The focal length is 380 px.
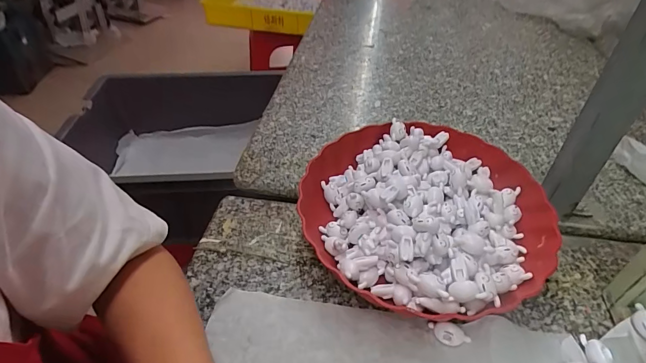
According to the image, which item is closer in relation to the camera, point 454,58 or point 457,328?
point 457,328

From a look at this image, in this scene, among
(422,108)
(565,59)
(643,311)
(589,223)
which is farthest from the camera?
(565,59)

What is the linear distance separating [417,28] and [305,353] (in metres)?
0.756

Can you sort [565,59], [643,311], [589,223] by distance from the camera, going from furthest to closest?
[565,59] > [589,223] > [643,311]

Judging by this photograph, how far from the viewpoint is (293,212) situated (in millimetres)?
434

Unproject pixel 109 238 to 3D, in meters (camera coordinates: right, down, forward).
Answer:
(-0.159, 0.043, 0.280)

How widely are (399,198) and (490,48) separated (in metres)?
0.546

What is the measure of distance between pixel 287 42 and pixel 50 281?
176.2cm

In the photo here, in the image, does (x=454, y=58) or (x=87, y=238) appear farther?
(x=454, y=58)

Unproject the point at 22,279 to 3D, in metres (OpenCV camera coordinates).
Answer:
(-0.180, 0.058, 0.225)

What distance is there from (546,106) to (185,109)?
2.529 ft

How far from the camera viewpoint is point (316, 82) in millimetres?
658

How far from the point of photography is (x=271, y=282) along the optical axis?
36.4cm

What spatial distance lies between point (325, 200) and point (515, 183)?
20.7cm

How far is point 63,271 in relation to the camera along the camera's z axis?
24.8 cm

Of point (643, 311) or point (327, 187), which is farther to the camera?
point (327, 187)

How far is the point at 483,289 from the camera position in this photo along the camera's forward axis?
305 mm

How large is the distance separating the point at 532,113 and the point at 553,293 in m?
0.324

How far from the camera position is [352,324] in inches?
13.15

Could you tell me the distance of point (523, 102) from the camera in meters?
0.603

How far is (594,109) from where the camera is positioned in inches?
13.12

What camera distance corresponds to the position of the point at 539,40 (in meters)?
0.789

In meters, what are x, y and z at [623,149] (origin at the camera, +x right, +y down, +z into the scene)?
(0.383, -0.041, 0.479)
